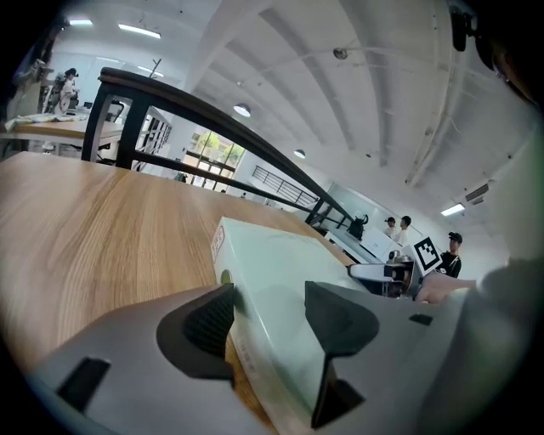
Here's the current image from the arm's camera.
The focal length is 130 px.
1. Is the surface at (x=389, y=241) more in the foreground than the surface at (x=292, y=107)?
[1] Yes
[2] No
[1] Yes
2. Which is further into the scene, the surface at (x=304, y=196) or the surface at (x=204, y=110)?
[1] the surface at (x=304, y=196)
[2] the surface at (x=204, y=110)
[1] the surface at (x=304, y=196)
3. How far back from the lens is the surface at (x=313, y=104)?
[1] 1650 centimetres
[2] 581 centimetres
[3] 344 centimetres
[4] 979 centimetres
[3] 344 centimetres
